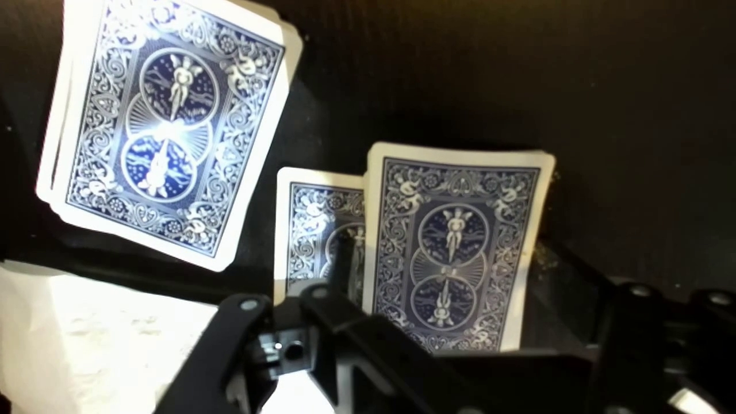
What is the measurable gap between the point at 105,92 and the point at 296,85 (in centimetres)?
6.1

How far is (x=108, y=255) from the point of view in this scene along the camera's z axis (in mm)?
165

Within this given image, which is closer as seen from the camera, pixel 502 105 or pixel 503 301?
pixel 502 105

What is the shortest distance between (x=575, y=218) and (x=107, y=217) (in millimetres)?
169

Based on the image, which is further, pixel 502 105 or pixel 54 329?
pixel 54 329

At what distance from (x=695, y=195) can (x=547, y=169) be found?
0.056m

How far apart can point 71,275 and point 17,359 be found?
0.159ft

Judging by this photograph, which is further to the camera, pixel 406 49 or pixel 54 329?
pixel 54 329

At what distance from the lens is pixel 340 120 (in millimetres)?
142

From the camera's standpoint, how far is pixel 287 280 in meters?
0.166

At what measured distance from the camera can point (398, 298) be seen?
16.3cm

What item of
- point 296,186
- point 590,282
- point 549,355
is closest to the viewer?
point 549,355

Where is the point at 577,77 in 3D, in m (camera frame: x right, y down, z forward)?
(0.067, -0.043, 0.136)

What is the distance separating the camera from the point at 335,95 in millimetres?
139

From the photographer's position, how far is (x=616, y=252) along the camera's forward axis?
0.525ft

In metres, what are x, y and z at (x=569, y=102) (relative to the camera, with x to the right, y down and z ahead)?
(0.065, -0.035, 0.139)

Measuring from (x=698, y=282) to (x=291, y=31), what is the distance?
6.98 inches

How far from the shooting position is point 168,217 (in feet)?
0.495

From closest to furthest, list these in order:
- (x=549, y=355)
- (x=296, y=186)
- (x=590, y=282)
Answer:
(x=549, y=355)
(x=590, y=282)
(x=296, y=186)

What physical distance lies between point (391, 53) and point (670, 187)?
0.110m

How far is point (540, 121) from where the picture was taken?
0.464 feet

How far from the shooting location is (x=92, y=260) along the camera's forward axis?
16.6 cm

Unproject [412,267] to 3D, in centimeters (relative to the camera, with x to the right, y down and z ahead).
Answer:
(1.5, 2.2, 15.8)
